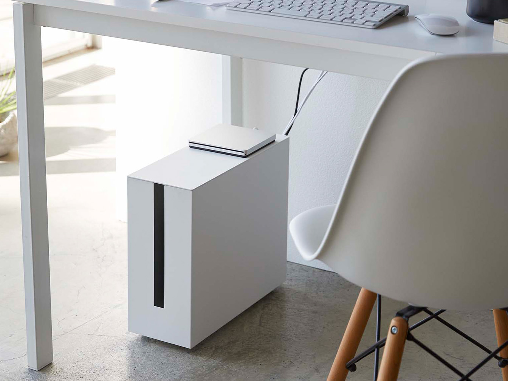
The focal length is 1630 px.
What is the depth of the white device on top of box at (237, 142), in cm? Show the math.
Edges: (188, 145), (275, 136)
Actual size ≈ 18.5 cm
Size in pixels = sqrt((275 - 188)^2 + (145 - 136)^2) = 87 px
Depth = focal length * actual size / size in pixels = 1630 * 18.5 / 87 = 346.6 cm
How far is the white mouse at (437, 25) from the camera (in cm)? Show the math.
Edges: (416, 20), (460, 26)
Actual size ≈ 7.5 cm
Size in pixels = sqrt((460 - 416)^2 + (26 - 20)^2) = 44 px
Depth = focal length * actual size / size in pixels = 1630 * 7.5 / 44 = 277.8 cm
